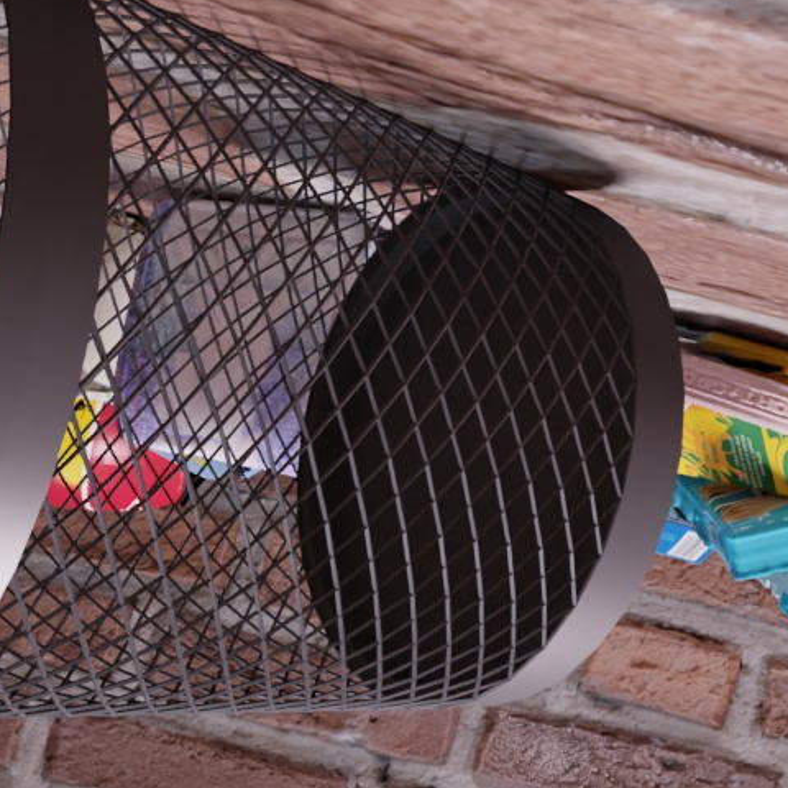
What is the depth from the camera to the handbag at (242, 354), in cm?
73.7
